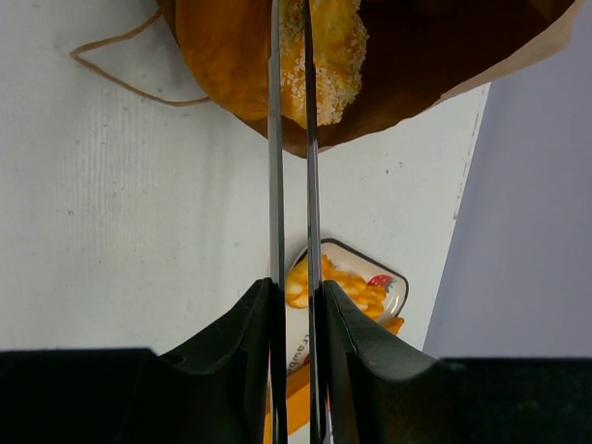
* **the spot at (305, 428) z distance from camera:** 58.7cm
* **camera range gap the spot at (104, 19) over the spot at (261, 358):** 17.7cm
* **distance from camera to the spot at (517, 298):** 61.6cm
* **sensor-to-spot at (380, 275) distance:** 57.1cm
